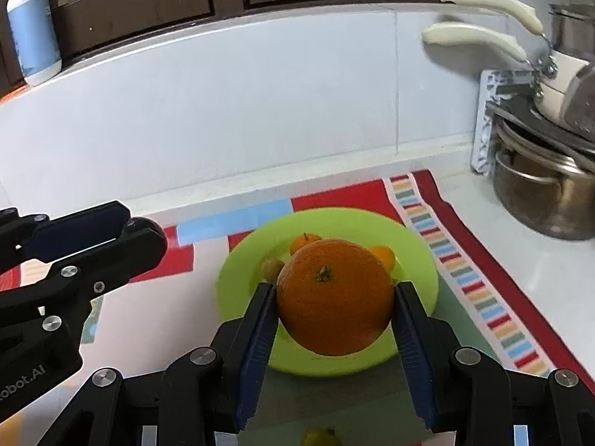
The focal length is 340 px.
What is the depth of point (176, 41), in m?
0.33
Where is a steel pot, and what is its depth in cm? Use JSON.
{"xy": [541, 186], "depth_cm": 35.3}
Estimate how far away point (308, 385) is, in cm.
25.5
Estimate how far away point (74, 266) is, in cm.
9.6
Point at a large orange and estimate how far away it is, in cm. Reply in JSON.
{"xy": [334, 289], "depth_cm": 10.5}
